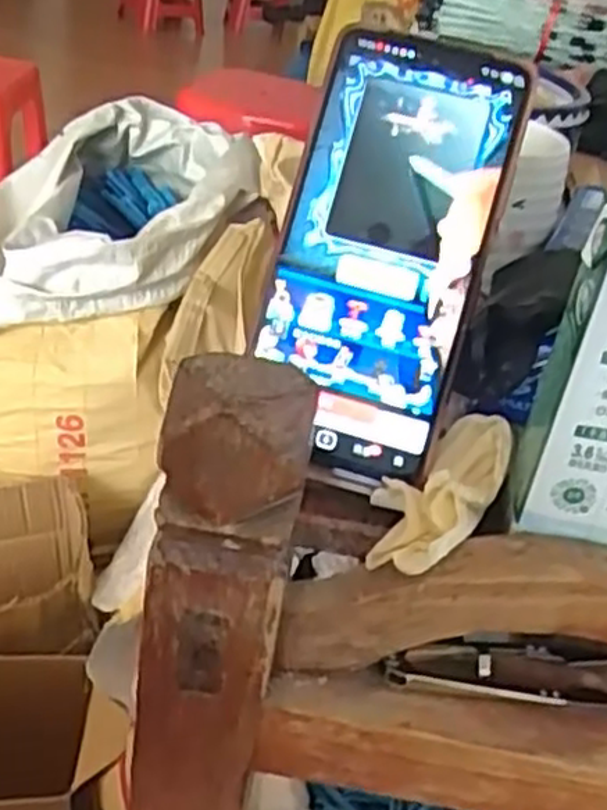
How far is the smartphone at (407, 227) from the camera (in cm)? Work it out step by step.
Opposite edges: (446, 40), (323, 471)
True size across the view ≈ 16.6 cm
Apparent size = √((446 − 323)² + (471 − 40)²) = 448 px
Focal length ≈ 910 px
Depth = focal length × true size ÷ apparent size = 910 × 16.6 ÷ 448 = 33.7 cm
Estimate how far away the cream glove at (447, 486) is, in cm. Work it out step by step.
Opposite edges: (364, 562), (513, 436)
True size across the view ≈ 7.0 cm
Apparent size = √((513 − 364)² + (562 − 436)²) = 195 px
Depth = focal length × true size ÷ apparent size = 910 × 7.0 ÷ 195 = 32.7 cm
